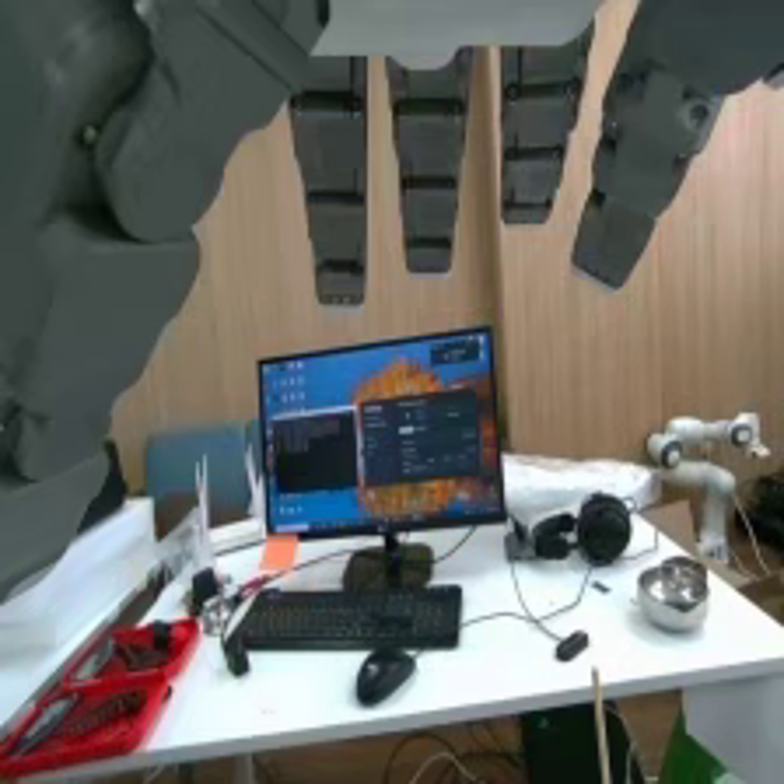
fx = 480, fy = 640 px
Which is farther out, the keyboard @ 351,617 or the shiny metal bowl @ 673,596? The keyboard is deeper.
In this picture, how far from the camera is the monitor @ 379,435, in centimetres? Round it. Roughly 109 centimetres from the viewpoint.
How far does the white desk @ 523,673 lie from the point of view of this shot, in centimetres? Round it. About 76 centimetres.
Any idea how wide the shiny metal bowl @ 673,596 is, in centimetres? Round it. Around 11 centimetres, I'd say.
